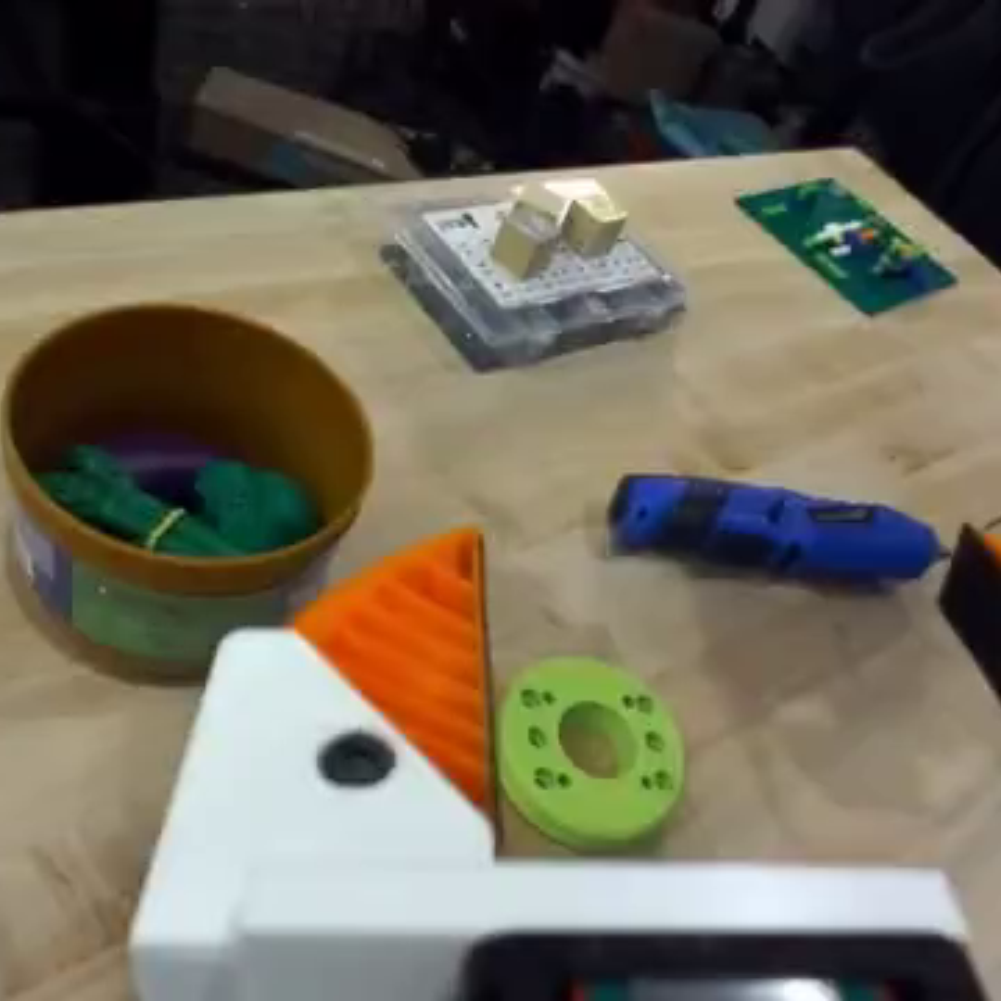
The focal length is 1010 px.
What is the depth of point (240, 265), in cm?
69.1
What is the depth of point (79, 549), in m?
0.367
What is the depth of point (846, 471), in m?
0.724
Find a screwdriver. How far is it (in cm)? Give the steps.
Pixel: (788, 532)
Endpoints: (770, 570), (783, 491)
Apparent size = √((783 - 770)² + (570 - 491)²) = 80 px
True size ≈ 4.8 cm
Distance from the camera = focal length · true size / apparent size = 1010 · 4.8 / 80 = 60.6 cm
